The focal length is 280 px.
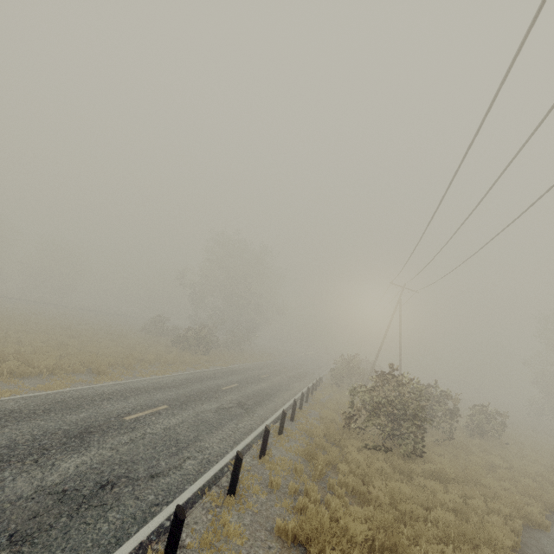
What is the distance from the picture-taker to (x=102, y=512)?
16.7 feet

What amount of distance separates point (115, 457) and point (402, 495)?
26.0 feet

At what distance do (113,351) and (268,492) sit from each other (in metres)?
16.7

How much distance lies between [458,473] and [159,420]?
1156 cm

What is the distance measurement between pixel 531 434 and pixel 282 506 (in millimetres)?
30803

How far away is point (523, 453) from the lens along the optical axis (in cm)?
1778

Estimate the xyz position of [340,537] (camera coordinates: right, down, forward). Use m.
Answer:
(1.34, 5.49, 5.84)

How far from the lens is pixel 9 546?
405 centimetres

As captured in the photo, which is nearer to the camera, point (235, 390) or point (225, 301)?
point (235, 390)

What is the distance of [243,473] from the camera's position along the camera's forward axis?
775cm

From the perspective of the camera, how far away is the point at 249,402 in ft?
47.7

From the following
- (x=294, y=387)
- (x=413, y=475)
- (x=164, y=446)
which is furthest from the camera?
(x=294, y=387)

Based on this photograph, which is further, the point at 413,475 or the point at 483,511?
the point at 413,475

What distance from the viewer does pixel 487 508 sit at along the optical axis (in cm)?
896

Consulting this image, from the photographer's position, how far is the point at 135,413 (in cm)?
972

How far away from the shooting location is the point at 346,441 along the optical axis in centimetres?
1161

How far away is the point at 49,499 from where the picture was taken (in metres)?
5.07

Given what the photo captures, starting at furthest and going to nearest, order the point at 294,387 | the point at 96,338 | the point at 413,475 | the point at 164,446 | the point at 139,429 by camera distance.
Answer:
the point at 96,338, the point at 294,387, the point at 413,475, the point at 139,429, the point at 164,446

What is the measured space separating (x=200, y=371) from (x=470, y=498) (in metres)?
16.1

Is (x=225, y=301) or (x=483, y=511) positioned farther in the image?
(x=225, y=301)

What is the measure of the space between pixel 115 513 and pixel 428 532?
23.3 feet

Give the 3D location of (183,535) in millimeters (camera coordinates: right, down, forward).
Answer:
(-1764, 4897, 5250)
